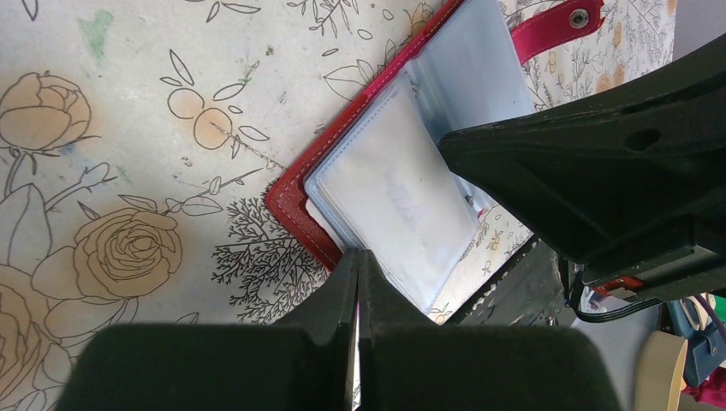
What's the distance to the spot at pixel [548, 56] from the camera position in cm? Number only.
24.4

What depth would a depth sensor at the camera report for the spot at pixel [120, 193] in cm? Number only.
9.9

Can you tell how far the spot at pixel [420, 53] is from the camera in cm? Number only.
15.9

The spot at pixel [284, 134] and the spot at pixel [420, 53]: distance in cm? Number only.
7.3

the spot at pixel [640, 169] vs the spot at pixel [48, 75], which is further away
spot at pixel [640, 169]

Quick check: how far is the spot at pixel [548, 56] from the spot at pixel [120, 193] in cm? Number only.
25.8

